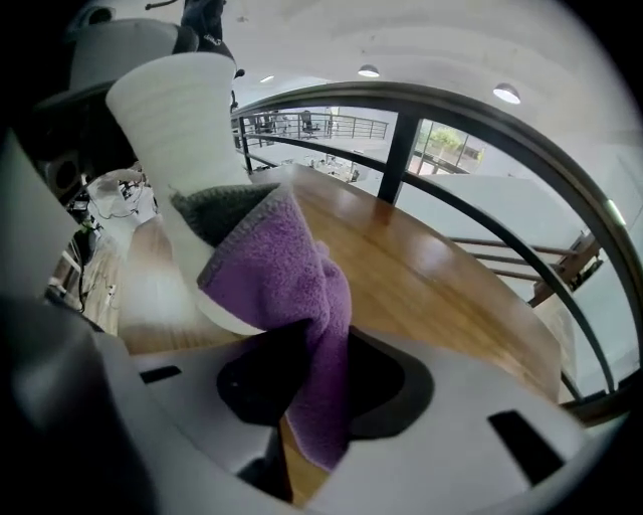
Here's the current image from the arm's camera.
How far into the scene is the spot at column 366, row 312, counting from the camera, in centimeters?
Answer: ~17.4 cm
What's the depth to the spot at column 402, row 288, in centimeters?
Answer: ~19.7 cm
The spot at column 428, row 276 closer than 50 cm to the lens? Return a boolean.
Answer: true
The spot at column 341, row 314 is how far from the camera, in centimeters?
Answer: ~9.3 cm
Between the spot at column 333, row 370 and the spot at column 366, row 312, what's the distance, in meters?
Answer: ~0.104 m
